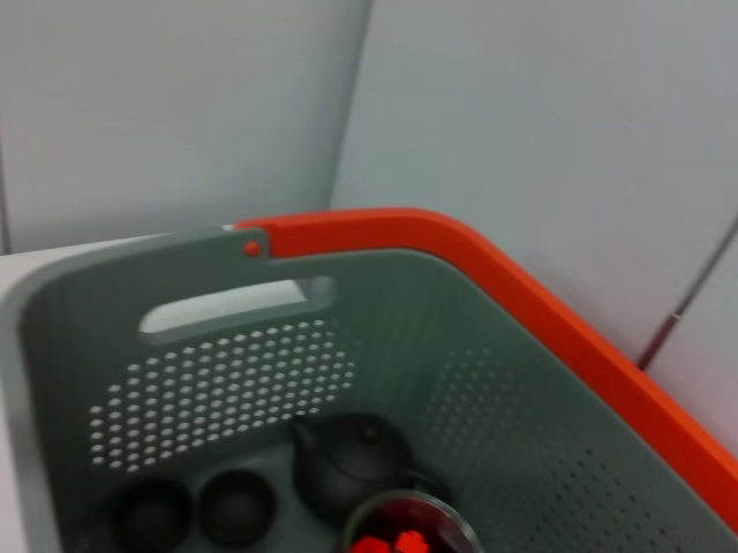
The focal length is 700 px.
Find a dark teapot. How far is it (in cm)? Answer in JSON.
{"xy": [352, 457], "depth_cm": 43.8}
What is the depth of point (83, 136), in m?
0.57
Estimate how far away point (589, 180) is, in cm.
44.5
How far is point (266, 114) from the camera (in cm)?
64.4
